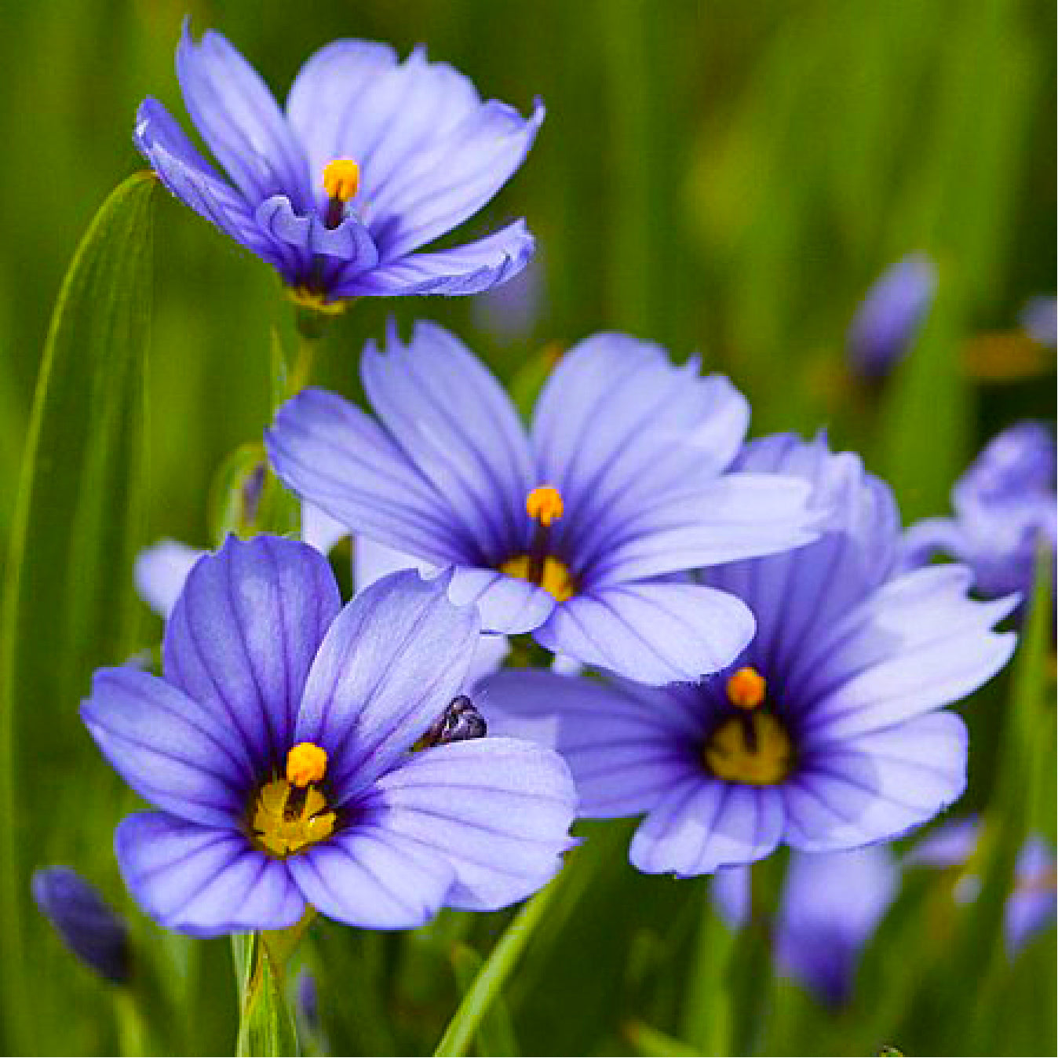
Input: Grasp planning: width of the purple petal at 456,432 (inches)?
Output: Around 0.2 inches.
Input: Give the depth of the yellow stamen cluster at 293,805 relative to the camera. (Unit: inches)
Output: Around 4.6 inches.
Input: Report the depth value at the blue eyed grass flower at 553,493. (Unit: inches)
Output: Around 5.0 inches.
Input: How far into the scene is the purple petal at 456,432, counting from the camera (inches)?
Output: Around 5.0 inches.
Input: Let me know the length of the blue eyed grass flower at 553,493. (Unit: inches)
Output: Around 0.9 inches.
